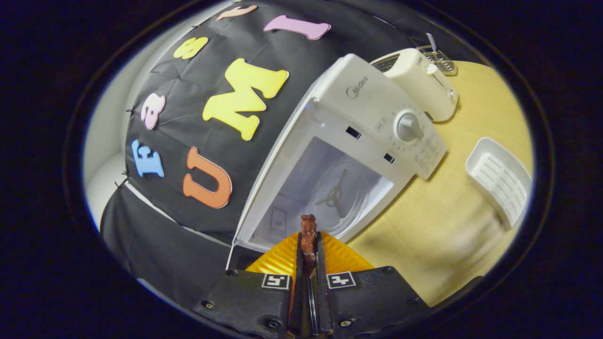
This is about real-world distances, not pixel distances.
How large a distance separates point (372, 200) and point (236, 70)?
0.758m

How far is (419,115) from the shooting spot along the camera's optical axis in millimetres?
134

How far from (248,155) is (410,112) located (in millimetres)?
618

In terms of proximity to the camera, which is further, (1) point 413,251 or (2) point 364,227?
(2) point 364,227

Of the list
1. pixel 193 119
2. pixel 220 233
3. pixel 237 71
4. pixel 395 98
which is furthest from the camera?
pixel 220 233

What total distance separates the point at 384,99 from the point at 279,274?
0.195 m

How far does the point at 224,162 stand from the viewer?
0.639m

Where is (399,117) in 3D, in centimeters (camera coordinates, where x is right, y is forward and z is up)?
(11.2, 13.9, 7.6)

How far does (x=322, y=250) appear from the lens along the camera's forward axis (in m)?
0.096

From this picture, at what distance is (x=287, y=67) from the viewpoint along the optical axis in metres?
0.477

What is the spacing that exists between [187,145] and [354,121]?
2.599 feet

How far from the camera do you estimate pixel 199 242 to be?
710 mm

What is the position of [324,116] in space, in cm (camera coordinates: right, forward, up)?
(2.3, 15.1, 7.2)

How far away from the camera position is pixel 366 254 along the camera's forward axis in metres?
0.253

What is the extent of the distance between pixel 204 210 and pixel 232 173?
1.221 feet

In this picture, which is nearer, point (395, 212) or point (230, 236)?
point (395, 212)

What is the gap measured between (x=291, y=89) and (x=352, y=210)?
0.547 meters

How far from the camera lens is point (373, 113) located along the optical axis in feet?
0.460

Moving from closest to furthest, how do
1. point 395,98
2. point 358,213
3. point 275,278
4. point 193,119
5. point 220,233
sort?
point 275,278 → point 395,98 → point 358,213 → point 193,119 → point 220,233

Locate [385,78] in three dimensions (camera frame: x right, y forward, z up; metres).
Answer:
(0.087, 0.111, 0.116)

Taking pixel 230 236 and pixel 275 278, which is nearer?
pixel 275 278

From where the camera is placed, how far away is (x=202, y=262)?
58.9cm

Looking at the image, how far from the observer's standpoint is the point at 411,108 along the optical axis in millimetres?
130
